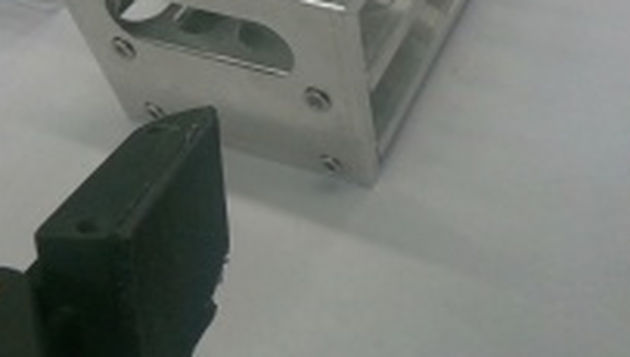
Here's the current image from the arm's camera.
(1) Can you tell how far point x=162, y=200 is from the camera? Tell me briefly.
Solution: I'd estimate 8.2 cm.
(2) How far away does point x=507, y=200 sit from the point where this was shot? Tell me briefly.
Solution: Maybe 20.8 cm.
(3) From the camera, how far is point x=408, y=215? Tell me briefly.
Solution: 21.0 cm, roughly.
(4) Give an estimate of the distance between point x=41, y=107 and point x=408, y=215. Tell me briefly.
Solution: Roughly 15.2 cm in a straight line.
